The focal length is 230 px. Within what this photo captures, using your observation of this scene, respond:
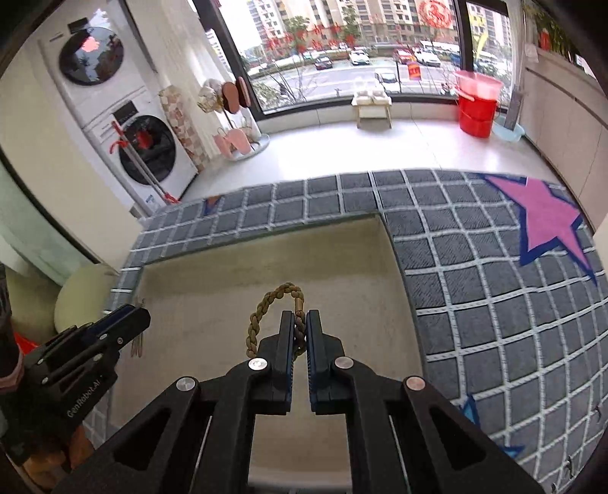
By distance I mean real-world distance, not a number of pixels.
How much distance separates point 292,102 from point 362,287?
6.215ft

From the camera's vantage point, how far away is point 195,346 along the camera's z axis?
0.664ft

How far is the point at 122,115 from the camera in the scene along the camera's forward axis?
0.896 metres

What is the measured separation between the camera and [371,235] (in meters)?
0.205

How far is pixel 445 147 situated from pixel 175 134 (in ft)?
6.077

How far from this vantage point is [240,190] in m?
0.331

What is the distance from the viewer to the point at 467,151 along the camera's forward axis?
1.054 metres

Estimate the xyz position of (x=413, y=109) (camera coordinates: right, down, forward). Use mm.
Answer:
(868, -1128, 1328)

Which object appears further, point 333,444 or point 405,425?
point 333,444

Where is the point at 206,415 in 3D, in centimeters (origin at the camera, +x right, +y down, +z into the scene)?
(-3.0, 5.2, 6.0)

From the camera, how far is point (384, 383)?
2.58 inches

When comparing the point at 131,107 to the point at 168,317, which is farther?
the point at 131,107

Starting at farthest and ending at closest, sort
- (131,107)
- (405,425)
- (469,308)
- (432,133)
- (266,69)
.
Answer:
(266,69) > (432,133) > (131,107) > (469,308) > (405,425)

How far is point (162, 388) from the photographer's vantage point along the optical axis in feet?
0.598

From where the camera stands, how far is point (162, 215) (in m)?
0.371

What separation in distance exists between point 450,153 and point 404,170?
1.239 meters

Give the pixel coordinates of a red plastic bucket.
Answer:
(477, 108)

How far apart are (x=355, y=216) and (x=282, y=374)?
0.165 m
